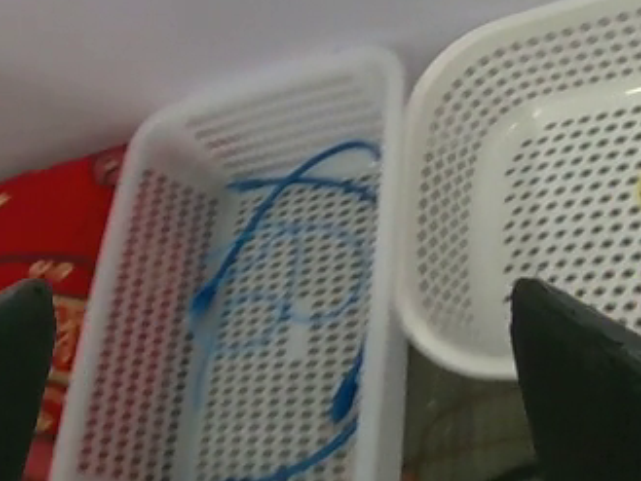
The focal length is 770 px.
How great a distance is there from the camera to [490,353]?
0.43 m

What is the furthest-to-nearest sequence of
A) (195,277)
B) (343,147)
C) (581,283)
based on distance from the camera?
(195,277), (343,147), (581,283)

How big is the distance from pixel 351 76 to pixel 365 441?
0.27m

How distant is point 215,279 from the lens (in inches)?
26.06

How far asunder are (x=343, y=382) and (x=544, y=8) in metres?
0.28

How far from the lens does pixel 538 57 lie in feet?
1.72

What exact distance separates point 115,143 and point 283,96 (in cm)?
21.4

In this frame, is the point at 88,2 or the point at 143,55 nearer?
the point at 88,2

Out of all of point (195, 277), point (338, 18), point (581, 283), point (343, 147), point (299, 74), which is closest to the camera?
point (581, 283)

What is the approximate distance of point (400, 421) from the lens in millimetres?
498

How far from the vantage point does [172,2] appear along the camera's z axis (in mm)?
531

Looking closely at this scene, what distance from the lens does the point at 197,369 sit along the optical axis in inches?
25.23

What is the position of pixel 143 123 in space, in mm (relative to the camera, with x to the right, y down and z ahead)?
(-162, -107, 688)

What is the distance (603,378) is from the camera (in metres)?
0.11

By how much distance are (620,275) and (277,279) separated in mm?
271

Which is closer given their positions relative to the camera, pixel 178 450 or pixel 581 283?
pixel 581 283

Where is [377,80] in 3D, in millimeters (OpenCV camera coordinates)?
(41, -117, 554)

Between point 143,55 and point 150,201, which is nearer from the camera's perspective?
point 143,55

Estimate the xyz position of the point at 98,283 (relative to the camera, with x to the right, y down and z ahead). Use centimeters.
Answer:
(-17.6, 3.4, 60.4)

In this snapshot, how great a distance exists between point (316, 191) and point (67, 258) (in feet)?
0.69

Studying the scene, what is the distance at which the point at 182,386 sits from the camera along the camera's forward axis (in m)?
0.63

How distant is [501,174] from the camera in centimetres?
55.8

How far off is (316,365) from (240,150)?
0.20 metres
